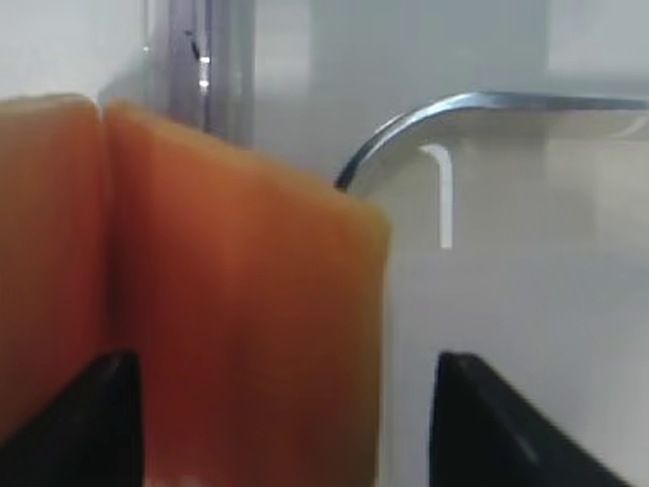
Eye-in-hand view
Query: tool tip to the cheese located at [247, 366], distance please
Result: I'd put it at 0.7 centimeters.
